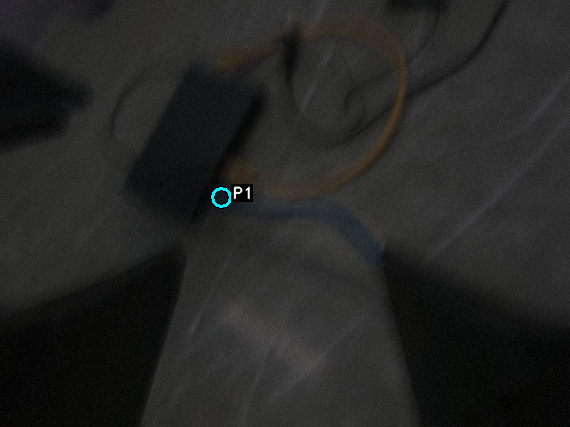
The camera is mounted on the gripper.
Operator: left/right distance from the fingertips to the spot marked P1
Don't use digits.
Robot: six centimetres to the left
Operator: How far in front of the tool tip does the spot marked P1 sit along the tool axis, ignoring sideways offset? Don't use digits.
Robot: fifteen centimetres
